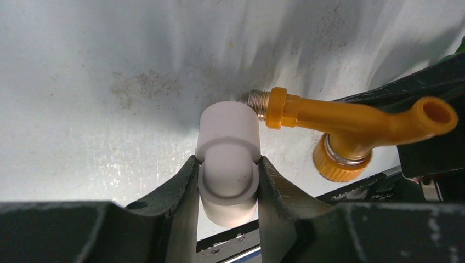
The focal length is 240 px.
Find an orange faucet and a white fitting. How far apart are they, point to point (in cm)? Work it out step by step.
Orange faucet: pixel (359, 128), depth: about 13.6 cm
White fitting: pixel (228, 155), depth: about 11.9 cm
Offset across the image: about 7.7 cm
Depth offset = 13.6 - 11.9 = 1.7 cm
Straight-line distance = sqrt(offset across the image^2 + depth offset^2) = sqrt(7.7^2 + 1.7^2) = 7.9 cm
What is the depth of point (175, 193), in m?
0.087
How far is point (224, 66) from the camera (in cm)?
14.0
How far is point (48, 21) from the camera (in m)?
0.091
